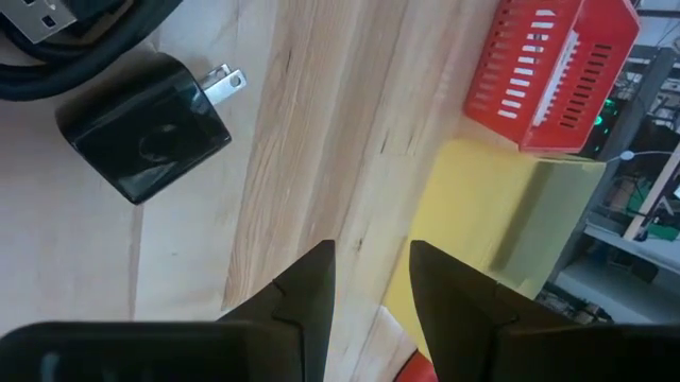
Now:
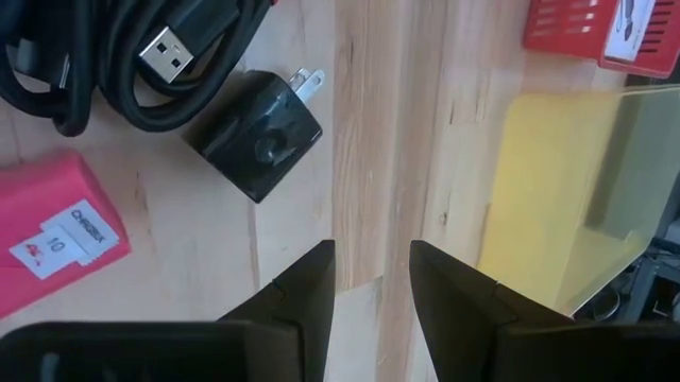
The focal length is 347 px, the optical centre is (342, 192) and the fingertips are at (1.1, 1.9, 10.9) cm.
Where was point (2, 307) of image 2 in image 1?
out of view
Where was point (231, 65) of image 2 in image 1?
[134, 39]
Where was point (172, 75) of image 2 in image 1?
[42, 35]
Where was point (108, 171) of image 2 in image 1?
out of view
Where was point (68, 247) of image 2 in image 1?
out of view
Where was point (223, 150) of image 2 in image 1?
[98, 137]
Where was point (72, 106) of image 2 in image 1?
out of view
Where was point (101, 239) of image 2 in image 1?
out of view
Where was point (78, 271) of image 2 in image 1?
out of view
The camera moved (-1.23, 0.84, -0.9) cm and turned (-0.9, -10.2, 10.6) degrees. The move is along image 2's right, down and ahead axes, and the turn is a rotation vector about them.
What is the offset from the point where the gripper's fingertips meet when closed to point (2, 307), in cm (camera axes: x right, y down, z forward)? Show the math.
Match in image 1: out of view, so can't triangulate
Estimated depth ~ 9.0 cm
Right of the camera = (x - centre x) * depth / focal length = (2 - 342) * 9.0 / 347 = -8.8 cm
Down from the camera = (y - centre y) * depth / focal length = (307 - 192) * 9.0 / 347 = 3.0 cm
From the fingertips = (right, down, depth) - fingertips = (-8.8, 3.0, 9.0) - (1.1, 1.9, 10.9) = (-9.9, 1.1, -1.9) cm
Between the fingers? no
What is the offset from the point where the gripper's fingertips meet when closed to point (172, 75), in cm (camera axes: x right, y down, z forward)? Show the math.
Match in image 1: (42, 35)
Lens distortion: small
With the camera's turn undone = (42, 35) rotated by (0.9, 10.2, -10.6) degrees = (115, 95)
Parallax in x = 115 - 172 = -57 px
Pixels from centre = 115 - 342 = -227 px
Depth = (focal length * move right - pixels from centre * move ahead) / parallax = (347 * (-1.23) - (-227) * (-0.9)) / (-57) = (-426.81 - 204.3) / (-57) = -631.11 / (-57) = 11.1 cm
Right of the camera = (x - centre x) * depth / focal length = (172 - 342) * 11.1 / 347 = -5.4 cm
Down from the camera = (y - centre y) * depth / focal length = (75 - 192) * 11.1 / 347 = -3.7 cm
From the fingertips = (right, down, depth) - fingertips = (-5.4, -3.7, 11.1) - (1.1, 1.9, 10.9) = (-6.5, -5.6, 0.2) cm
Between the fingers? no
